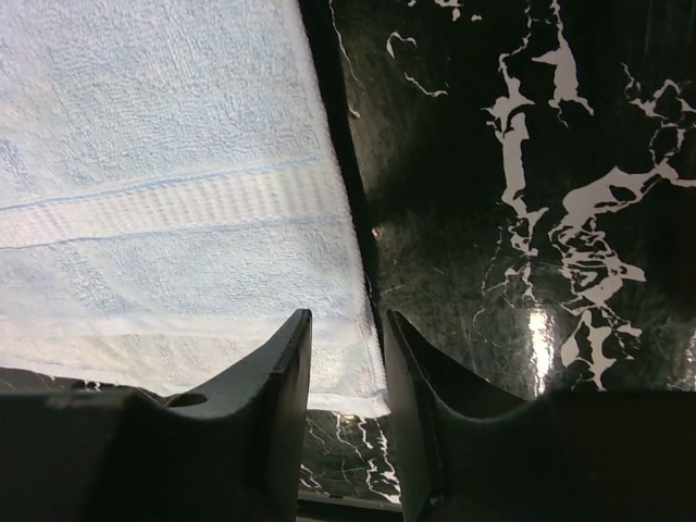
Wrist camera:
jaw tip to the towel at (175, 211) distance - 9.3 cm
